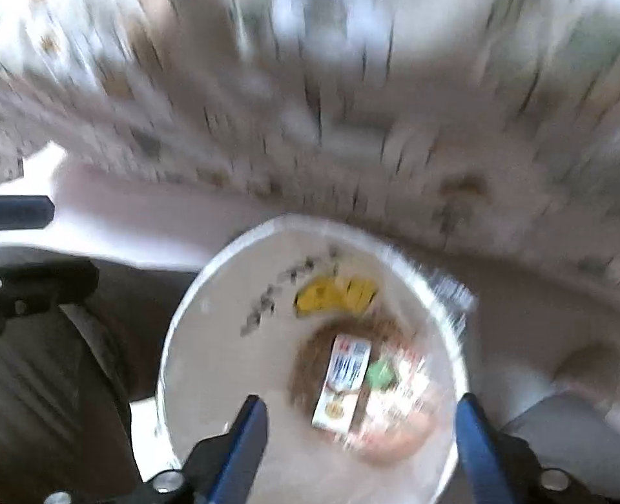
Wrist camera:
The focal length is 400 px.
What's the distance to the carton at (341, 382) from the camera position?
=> Approx. 48.9 cm.
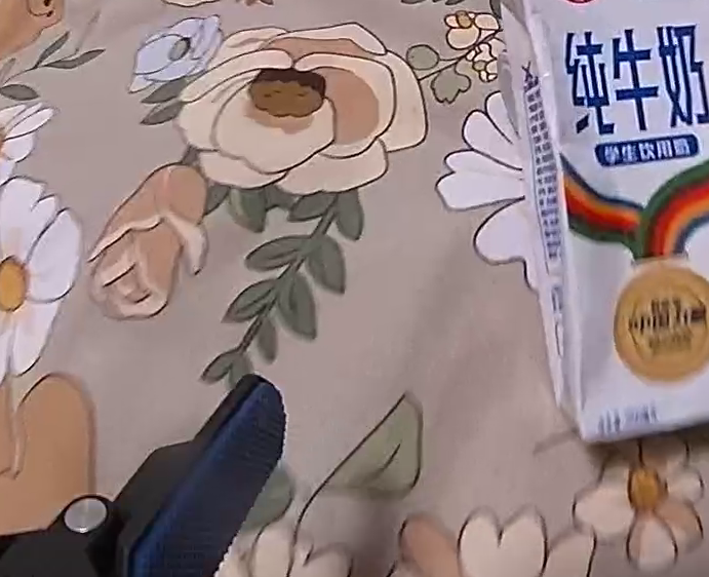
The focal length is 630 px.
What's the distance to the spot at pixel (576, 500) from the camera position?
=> Approx. 15.2 cm.
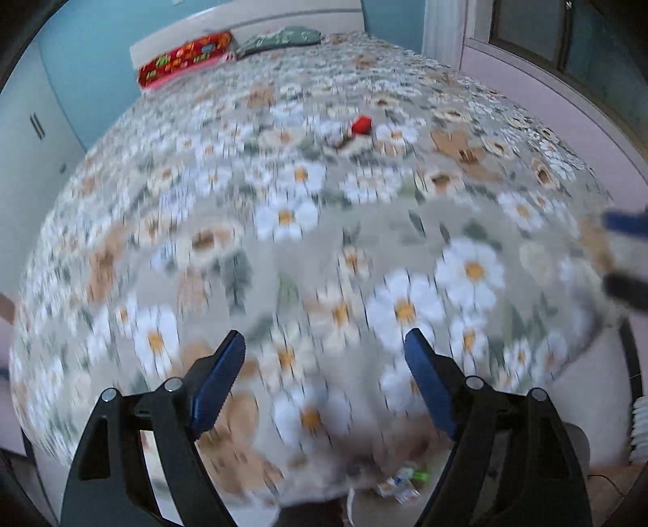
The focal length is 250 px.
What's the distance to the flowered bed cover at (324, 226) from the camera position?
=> Approx. 27.3 cm.
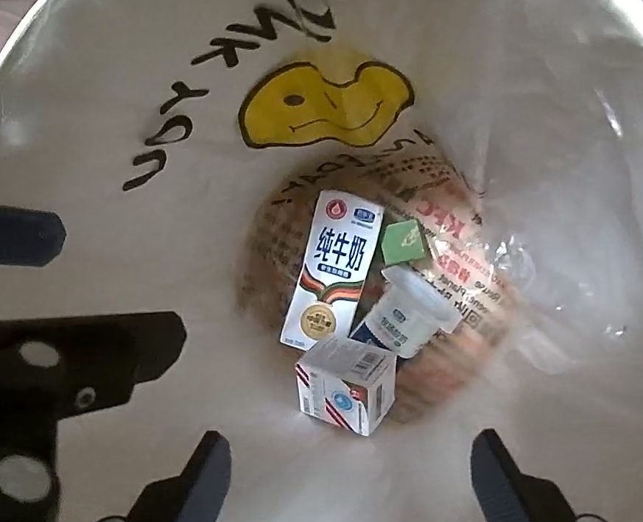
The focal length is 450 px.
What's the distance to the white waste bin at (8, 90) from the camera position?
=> Approx. 12.2 cm.
